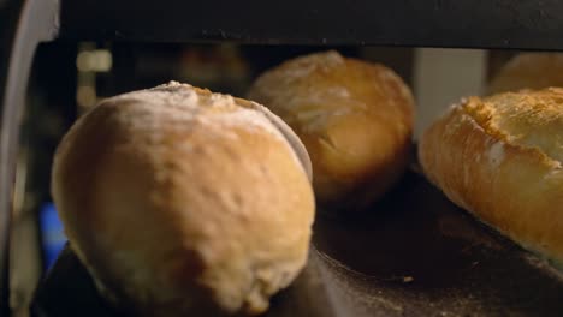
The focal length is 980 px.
the spot at pixel column 134, row 132 distance from viewpoint (cm) ... 42.8
camera range to the round bread roll at column 343, row 123 (cm) ... 63.5
foreground pick, the spot at pixel column 95, row 251 vs the spot at pixel column 384, row 151 ... spot at pixel column 95, row 251
range to the spot at pixel column 348, row 147 (cm) ... 63.1
